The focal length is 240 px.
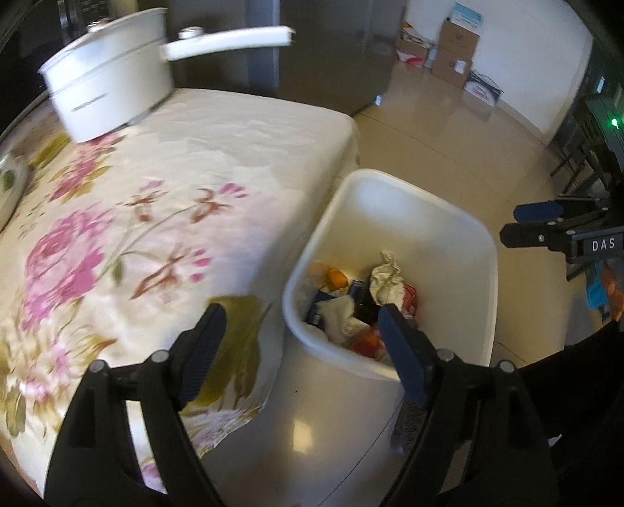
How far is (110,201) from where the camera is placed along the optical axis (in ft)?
0.63

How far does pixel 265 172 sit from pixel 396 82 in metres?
1.51

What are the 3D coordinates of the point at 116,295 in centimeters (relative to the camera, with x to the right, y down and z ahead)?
(-14.3, 3.9, 14.1)

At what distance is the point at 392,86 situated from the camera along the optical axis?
111.9cm

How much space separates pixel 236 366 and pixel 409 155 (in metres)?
0.81

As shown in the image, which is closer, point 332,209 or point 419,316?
point 332,209

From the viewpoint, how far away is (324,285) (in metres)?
0.44

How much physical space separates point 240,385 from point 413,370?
0.19m

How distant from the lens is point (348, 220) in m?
0.35

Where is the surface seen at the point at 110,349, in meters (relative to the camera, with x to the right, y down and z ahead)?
(-0.137, 0.075, 0.119)

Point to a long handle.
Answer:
[231, 43]

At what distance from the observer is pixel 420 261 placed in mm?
367

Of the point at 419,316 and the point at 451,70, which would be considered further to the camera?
the point at 451,70

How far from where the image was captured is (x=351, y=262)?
457 mm

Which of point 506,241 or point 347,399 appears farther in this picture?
point 347,399

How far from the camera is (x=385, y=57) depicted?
70.3cm

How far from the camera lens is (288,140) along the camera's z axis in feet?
0.80

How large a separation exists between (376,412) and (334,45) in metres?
0.82

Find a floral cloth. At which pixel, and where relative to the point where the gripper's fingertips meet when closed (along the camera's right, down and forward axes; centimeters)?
[163, 187], offset (-13.4, -9.2, 7.2)
